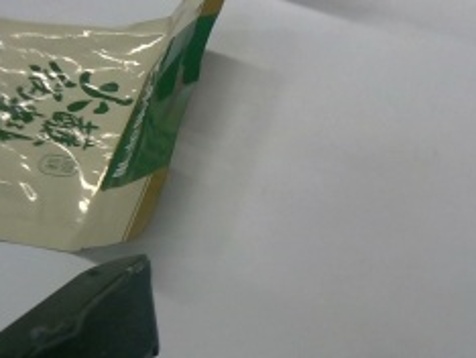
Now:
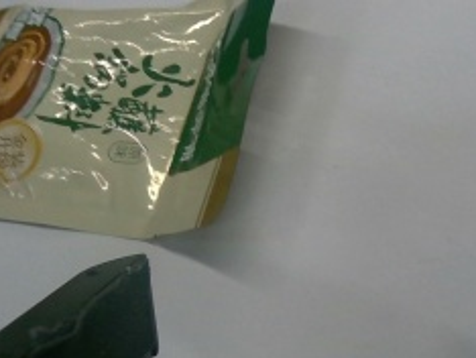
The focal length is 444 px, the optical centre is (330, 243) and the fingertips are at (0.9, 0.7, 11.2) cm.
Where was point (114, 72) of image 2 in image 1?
[50, 85]
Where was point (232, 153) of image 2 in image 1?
[162, 172]
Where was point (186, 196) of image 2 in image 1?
[115, 210]
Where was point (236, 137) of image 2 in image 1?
[167, 157]
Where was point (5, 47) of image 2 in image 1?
out of view
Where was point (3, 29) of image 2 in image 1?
out of view
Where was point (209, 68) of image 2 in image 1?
[146, 89]
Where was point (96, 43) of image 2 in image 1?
[32, 55]
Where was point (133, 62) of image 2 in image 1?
[70, 76]
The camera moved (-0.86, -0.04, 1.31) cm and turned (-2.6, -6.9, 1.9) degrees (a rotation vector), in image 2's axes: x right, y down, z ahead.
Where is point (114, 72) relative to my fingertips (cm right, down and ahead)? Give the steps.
In image 1: (50, 85)
Lens distortion: small
Corrected for the turn = (50, 85) rotated by (2.6, 6.9, -1.9) degrees = (111, 81)
Disparity in y = 81 − 72 = 9 px, too small to triangulate
Depth ≈ 19.8 cm
Right of the camera = (x − centre x) × depth / focal length = (114 − 330) × 19.8 / 444 = -9.6 cm
Down from the camera = (y − centre y) × depth / focal length = (72 − 243) × 19.8 / 444 = -7.6 cm
From the fingertips = (right, down, depth) − fingertips = (-9.6, -7.6, 19.8) − (0.9, 0.7, 11.2) = (-10.5, -8.3, 8.6) cm
Between the fingers? no
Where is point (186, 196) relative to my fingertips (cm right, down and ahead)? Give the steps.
In image 1: (115, 210)
Lens distortion: small, but the shift is too small to rely on once the turn is undone
Depth ≈ 15.7 cm
Right of the camera = (x − centre x) × depth / focal length = (186 − 330) × 15.7 / 444 = -5.1 cm
Down from the camera = (y − centre y) × depth / focal length = (196 − 243) × 15.7 / 444 = -1.7 cm
From the fingertips = (right, down, depth) − fingertips = (-5.1, -1.7, 15.7) − (0.9, 0.7, 11.2) = (-6.0, -2.4, 4.5) cm
Between the fingers? no
